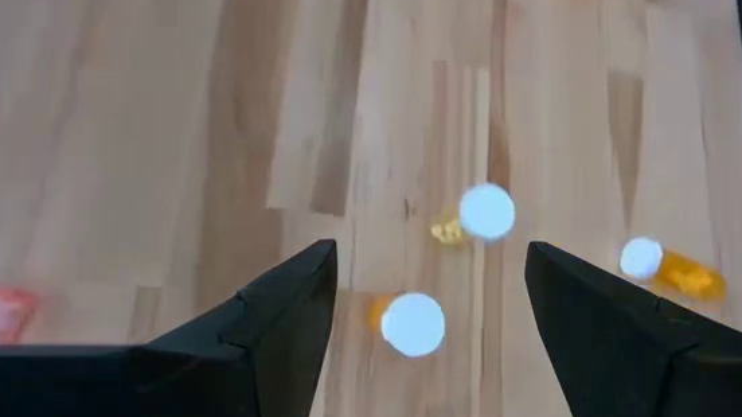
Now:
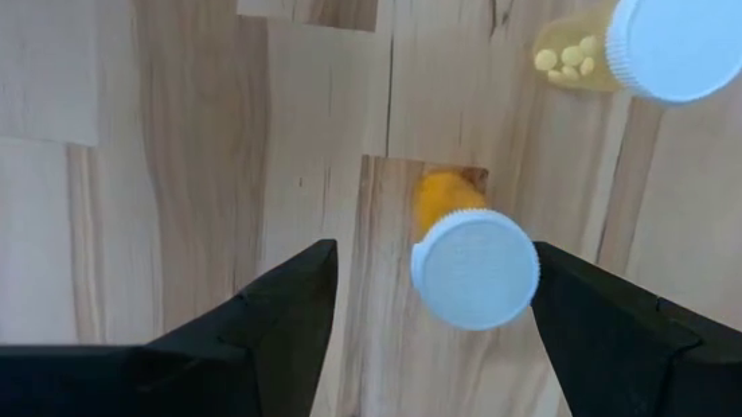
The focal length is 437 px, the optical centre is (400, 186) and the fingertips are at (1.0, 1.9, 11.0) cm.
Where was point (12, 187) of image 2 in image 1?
[90, 318]
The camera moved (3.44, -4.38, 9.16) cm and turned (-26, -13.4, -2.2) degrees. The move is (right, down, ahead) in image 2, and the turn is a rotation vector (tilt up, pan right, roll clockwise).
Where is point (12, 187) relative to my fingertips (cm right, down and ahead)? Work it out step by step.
Same point in image 1: (90, 318)
Lens distortion: small
Without the rotation = (90, 318) rotated by (26, 13.4, 2.2) degrees = (229, 102)
Shift in x = 229 - 12 = 217 px
Pixels from centre = 229 - 400 = -171 px
Depth = (focal length * move right - pixels from centre * move ahead) / shift = (437 * 3.44 - (-171) * 9.16) / 217 = (1503.28 - (-1566.36)) / 217 = 3069.64 / 217 = 14.1 cm
Right of the camera ~ -12.7 cm
Down from the camera ~ 0.0 cm
Offset = (right, down, depth) - fingertips = (-12.7, 0.0, 14.1) - (1.0, 1.9, 11.0) = (-13.7, -1.9, 3.1) cm
Between the fingers? no
